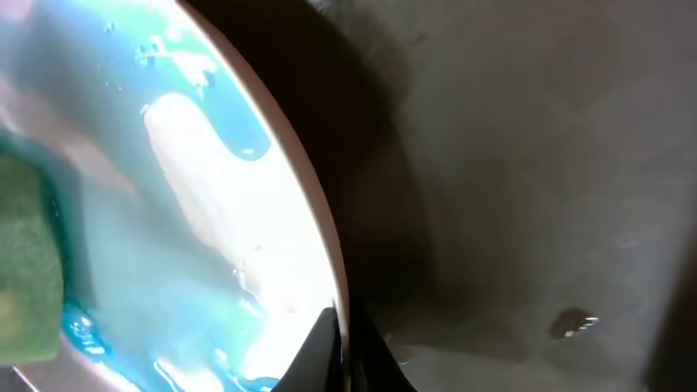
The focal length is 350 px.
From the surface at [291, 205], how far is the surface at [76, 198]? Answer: 8.8 centimeters
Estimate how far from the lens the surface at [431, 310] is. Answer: 8.7 centimeters
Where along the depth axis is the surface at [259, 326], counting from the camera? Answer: 10.7 centimeters
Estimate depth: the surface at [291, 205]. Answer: 8.6 centimeters
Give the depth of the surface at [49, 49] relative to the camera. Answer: 10.1 centimeters
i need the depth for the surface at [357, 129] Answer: 7.9 centimeters
